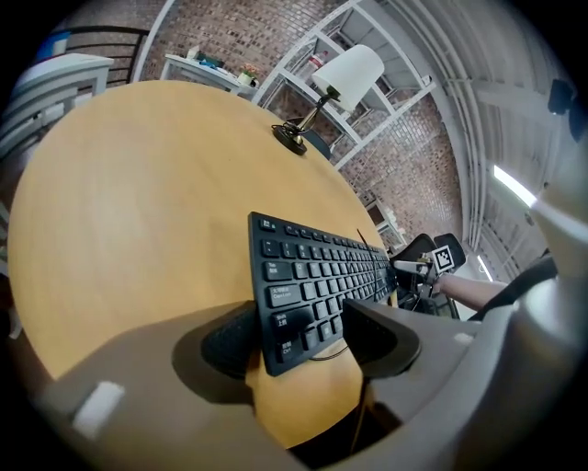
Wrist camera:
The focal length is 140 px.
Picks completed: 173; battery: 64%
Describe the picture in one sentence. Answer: A gripper holds a black keyboard over a round-edged wooden table with a lamp on it, in a room with brick walls.
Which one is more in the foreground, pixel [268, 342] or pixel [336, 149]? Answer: Pixel [268, 342]
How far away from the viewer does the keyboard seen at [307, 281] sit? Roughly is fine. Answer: 12 cm
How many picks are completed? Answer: 173 picks
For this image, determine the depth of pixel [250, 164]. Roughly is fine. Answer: 22 cm
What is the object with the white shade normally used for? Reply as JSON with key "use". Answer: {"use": "lighting a desk or table"}
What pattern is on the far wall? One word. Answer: Brick
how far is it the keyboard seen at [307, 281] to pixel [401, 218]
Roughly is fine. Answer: 314 cm
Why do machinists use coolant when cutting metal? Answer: It carries away heat and reduces friction, so the cutting tool lasts longer.
